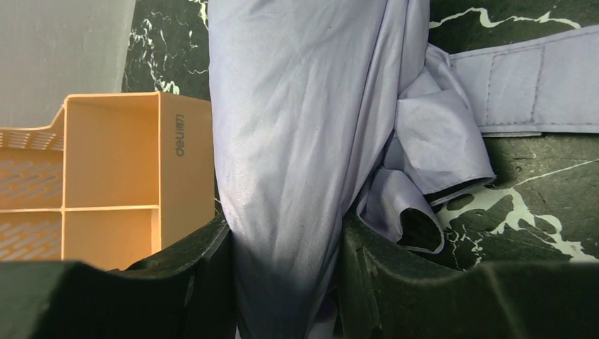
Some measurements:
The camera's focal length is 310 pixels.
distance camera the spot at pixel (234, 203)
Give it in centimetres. around 10.5 centimetres
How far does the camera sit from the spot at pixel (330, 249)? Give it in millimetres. around 106 millimetres
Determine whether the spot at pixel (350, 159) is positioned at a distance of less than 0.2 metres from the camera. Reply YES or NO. YES
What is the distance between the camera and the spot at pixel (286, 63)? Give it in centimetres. around 10.2 centimetres
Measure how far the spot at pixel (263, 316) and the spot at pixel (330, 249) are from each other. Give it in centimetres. around 3.4 centimetres
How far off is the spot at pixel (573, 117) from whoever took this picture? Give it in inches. around 3.6 inches
